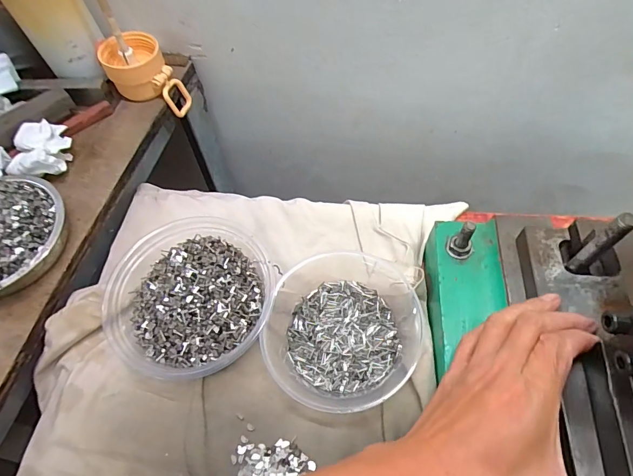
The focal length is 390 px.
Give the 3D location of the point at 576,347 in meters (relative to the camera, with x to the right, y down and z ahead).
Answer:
(0.148, 0.062, 0.224)

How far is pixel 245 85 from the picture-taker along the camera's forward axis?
1.730ft

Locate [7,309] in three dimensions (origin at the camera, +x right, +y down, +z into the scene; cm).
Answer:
(-26.9, 6.2, 34.3)

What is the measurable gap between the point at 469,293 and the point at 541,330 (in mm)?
77

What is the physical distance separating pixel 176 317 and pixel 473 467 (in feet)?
0.744

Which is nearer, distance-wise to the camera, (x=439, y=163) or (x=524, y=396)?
(x=524, y=396)

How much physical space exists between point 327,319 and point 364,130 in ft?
1.033

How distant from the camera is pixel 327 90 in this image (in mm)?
508

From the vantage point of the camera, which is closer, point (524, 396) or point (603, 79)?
point (524, 396)

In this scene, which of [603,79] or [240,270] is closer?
[240,270]

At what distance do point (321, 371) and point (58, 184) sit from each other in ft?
1.032

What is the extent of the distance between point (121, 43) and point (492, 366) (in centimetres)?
45.9

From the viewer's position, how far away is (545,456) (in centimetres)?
19.5

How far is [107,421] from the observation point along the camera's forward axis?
1.020ft

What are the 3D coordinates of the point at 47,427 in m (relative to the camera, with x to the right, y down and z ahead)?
(-0.216, 0.152, 0.317)

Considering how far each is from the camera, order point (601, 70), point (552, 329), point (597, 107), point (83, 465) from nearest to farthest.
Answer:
point (552, 329) < point (83, 465) < point (601, 70) < point (597, 107)

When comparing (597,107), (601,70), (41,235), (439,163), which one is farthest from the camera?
(439,163)

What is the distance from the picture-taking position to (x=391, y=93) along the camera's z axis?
48.5cm

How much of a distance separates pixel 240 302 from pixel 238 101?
1.102 ft

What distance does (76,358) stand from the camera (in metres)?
0.346

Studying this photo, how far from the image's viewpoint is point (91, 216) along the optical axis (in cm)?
38.2

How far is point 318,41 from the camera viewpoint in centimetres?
45.0

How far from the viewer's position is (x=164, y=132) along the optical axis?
1.619 feet
